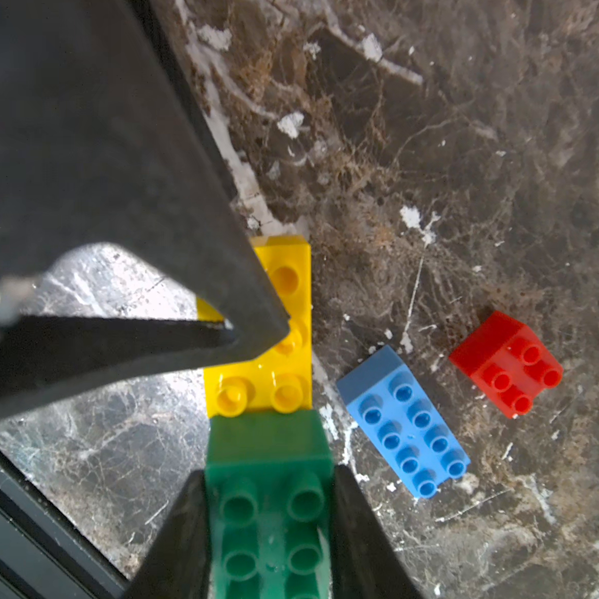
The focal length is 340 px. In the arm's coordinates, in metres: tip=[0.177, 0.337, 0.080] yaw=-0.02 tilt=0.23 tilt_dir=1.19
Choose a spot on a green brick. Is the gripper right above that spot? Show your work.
Green brick: pixel (267, 447)
Spot straight below the gripper: (272, 488)
Offset right in the picture ≈ -0.001 m
Offset up in the picture ≈ 0.015 m
Picture right, in the arm's axes = (cos(yaw), sin(yaw)) = (cos(-0.02), sin(-0.02)) = (1.000, -0.020)
Picture up, in the arm's axes = (-sin(yaw), cos(yaw)) = (0.020, 1.000)
Move = offset right × picture right + offset up × picture up = -0.001 × (1.000, -0.020) + 0.015 × (0.020, 1.000) = (-0.001, 0.015) m
New position = tip + move = (0.177, 0.337) + (-0.001, 0.015) = (0.176, 0.352) m
Length of the move = √((-0.001)² + 0.015²) = 0.015 m
Lined up (within 0.02 m)? 0.015 < 0.02, so yes
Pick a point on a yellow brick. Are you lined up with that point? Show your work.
Yellow brick: pixel (260, 391)
Spot straight below the gripper: (272, 488)
Offset right in the picture ≈ -0.002 m
Offset up in the picture ≈ 0.022 m
Picture right, in the arm's axes = (cos(yaw), sin(yaw)) = (cos(-0.02), sin(-0.02)) = (1.000, -0.020)
Picture up, in the arm's axes = (-sin(yaw), cos(yaw)) = (0.020, 1.000)
Move = offset right × picture right + offset up × picture up = -0.002 × (1.000, -0.020) + 0.022 × (0.020, 1.000) = (-0.002, 0.022) m
New position = tip + move = (0.177, 0.337) + (-0.002, 0.022) = (0.175, 0.359) m
Length of the move = √((-0.002)² + 0.022²) = 0.022 m
Lined up (within 0.02 m)? 0.022 ≥ 0.02, so no
